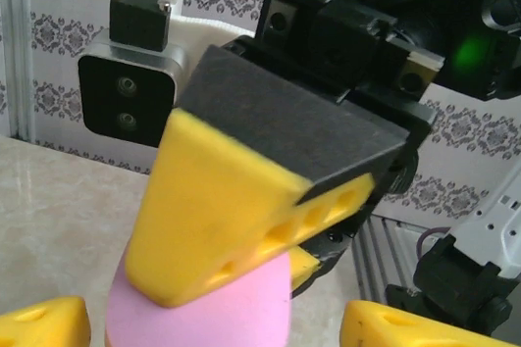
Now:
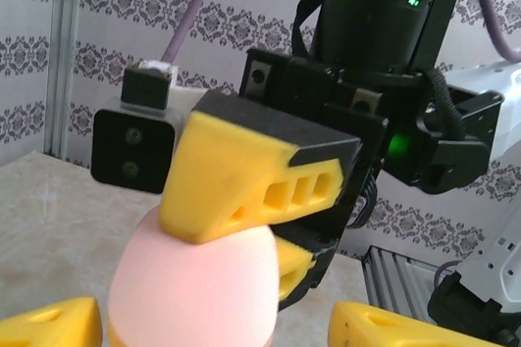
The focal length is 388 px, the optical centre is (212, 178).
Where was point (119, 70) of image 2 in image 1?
[80, 41]
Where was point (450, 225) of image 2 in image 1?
[441, 185]
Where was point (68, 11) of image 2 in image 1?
out of view
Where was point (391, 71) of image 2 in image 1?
moved
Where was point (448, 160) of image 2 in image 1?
moved
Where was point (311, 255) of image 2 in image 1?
moved
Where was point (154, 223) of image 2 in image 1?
moved
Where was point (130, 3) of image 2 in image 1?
out of view
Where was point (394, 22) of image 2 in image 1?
moved
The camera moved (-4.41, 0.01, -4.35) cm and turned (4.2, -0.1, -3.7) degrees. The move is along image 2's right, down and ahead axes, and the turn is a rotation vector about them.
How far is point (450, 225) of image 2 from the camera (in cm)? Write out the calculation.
Match in image 1: (441, 185)
Lens distortion: small
Corrected for the turn = (441, 185) rotated by (-4.2, 0.1, 3.7) degrees = (441, 228)
Parallax in x = 441 − 450 = -9 px, too small to triangulate
Estimated depth ≈ 74.0 cm
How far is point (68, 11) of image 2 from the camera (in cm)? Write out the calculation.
Match in image 1: out of view, so can't triangulate
Estimated depth ≈ 76.4 cm
